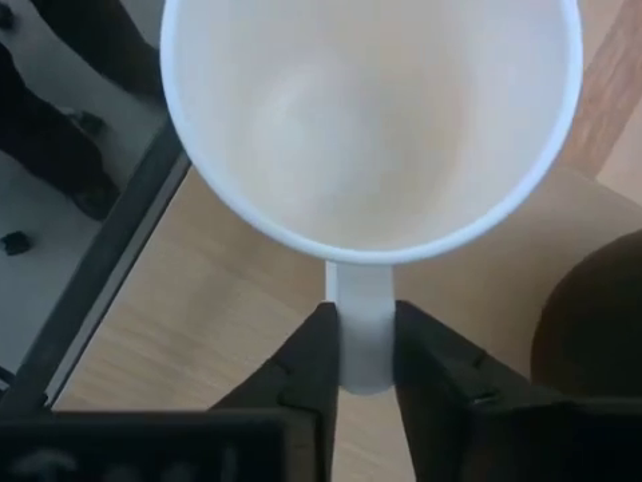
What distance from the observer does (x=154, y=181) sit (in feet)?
0.505

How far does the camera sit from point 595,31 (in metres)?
0.337

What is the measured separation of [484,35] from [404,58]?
0.072ft

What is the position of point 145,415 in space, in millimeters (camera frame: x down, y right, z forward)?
(14, -14, 35)

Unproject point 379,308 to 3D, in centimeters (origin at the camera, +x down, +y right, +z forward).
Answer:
(1.5, 1.3, 9.6)

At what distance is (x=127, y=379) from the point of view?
18.7 cm

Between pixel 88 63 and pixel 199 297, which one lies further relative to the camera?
pixel 88 63

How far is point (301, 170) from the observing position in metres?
0.117

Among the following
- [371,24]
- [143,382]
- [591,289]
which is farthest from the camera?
[143,382]

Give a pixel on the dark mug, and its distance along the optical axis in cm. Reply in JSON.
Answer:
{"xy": [637, 328], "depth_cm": 11.3}

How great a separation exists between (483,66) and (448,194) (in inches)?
1.17

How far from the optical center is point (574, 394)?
0.420 ft

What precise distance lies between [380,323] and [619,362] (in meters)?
0.072

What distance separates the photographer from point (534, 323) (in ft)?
0.615

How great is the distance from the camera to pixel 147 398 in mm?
187

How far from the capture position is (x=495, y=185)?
0.281 feet

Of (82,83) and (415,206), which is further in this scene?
(82,83)

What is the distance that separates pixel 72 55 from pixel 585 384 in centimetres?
134.9
